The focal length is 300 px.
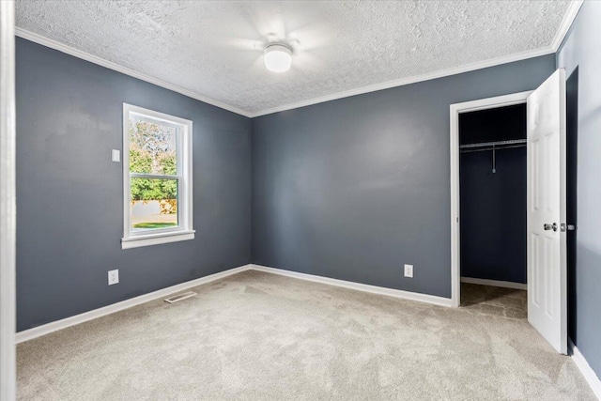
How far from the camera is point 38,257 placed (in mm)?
2512

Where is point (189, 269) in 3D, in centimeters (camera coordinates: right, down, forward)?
(-142, 87, 380)

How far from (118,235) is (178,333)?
1.28 metres

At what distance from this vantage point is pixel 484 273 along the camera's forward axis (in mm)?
3971

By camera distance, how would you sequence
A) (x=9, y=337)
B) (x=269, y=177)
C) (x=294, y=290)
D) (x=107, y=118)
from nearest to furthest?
1. (x=9, y=337)
2. (x=107, y=118)
3. (x=294, y=290)
4. (x=269, y=177)

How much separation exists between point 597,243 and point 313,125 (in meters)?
3.13

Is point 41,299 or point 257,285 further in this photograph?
point 257,285

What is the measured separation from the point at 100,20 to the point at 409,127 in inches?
120

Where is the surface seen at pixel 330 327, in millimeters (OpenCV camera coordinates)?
(262, 1124, 2645)

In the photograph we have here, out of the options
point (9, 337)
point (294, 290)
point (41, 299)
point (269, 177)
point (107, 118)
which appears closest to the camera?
point (9, 337)

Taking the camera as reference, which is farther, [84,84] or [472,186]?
[472,186]

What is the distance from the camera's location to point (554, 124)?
2.26m

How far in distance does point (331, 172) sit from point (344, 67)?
1.34m

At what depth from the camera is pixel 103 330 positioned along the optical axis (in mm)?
2596

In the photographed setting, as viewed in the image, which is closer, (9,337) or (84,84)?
(9,337)

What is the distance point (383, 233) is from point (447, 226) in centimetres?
71

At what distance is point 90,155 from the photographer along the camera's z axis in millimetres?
2857

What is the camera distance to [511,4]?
210 centimetres

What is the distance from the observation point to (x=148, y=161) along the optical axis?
3467 millimetres

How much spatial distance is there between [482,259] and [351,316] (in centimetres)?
226

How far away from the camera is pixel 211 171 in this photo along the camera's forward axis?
4.13 m

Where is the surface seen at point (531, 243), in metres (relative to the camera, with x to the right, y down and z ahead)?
(2.09, 0.39, 2.69)

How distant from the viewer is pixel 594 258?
6.11 feet
